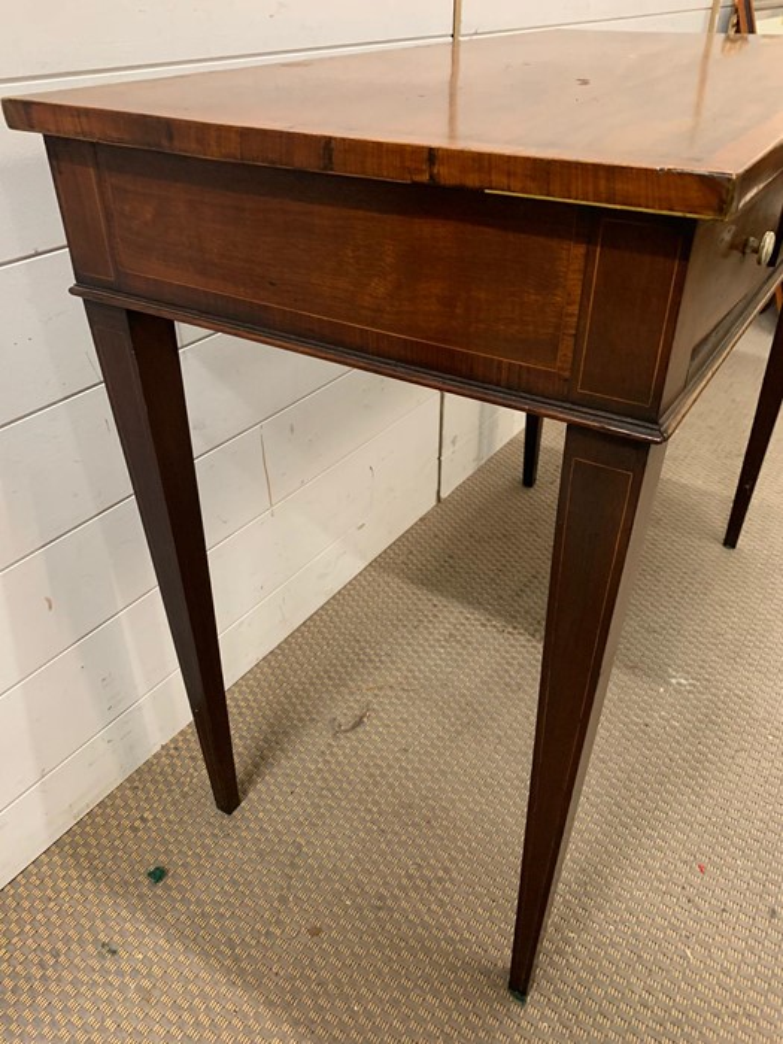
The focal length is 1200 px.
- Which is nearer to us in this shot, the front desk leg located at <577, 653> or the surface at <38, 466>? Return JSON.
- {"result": "front desk leg located at <577, 653>"}
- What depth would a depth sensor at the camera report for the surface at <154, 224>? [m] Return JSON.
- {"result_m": 1.22}
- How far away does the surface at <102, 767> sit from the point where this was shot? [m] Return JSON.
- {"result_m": 1.72}
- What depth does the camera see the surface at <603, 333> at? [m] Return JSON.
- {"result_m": 1.05}
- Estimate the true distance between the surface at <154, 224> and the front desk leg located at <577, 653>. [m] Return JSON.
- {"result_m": 0.61}
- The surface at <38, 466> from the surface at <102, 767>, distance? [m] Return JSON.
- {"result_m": 0.49}
